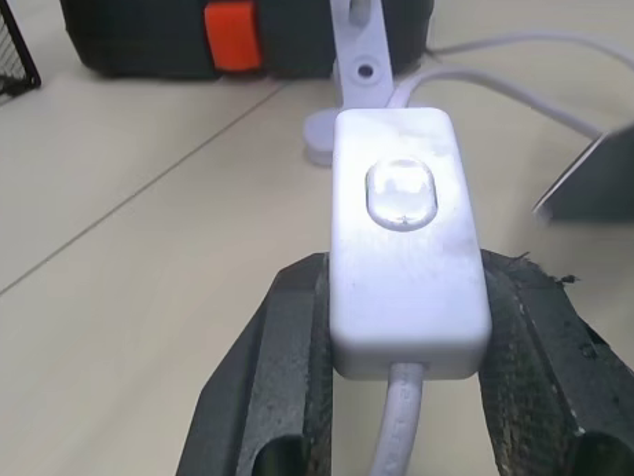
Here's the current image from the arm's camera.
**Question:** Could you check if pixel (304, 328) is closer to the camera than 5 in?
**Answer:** yes

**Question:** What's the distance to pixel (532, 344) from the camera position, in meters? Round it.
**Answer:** 0.07 m

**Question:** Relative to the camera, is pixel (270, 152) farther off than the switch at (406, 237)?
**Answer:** yes

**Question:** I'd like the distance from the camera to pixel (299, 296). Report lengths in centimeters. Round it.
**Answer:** 8 cm

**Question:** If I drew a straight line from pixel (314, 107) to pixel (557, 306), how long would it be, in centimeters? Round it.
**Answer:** 28 cm

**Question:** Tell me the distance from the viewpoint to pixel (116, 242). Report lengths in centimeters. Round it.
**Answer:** 25 cm

